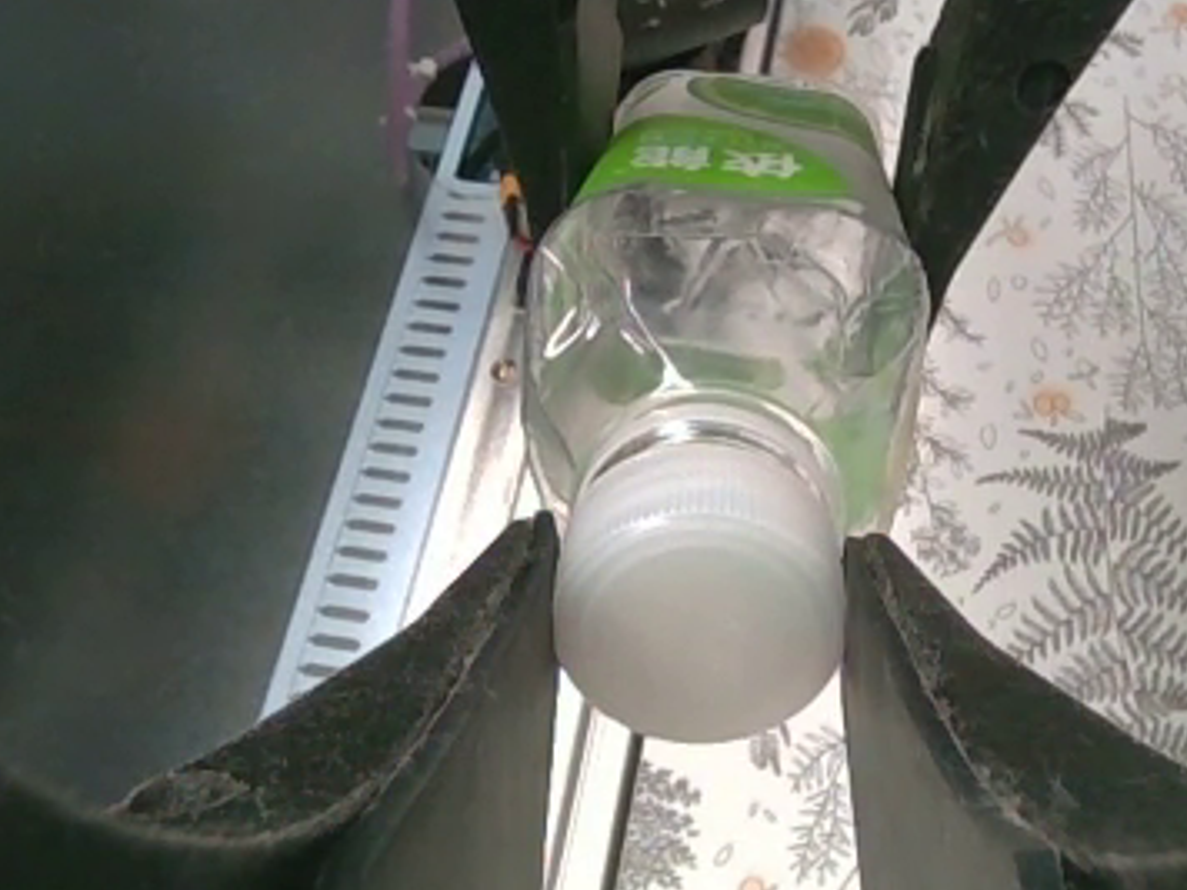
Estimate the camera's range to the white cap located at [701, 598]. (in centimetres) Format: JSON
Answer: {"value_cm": 13.4}
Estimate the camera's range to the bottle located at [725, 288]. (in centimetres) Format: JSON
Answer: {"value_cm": 17.5}
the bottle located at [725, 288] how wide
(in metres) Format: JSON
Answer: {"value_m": 0.054}
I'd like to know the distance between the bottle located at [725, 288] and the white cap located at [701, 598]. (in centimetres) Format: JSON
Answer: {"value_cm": 5.4}
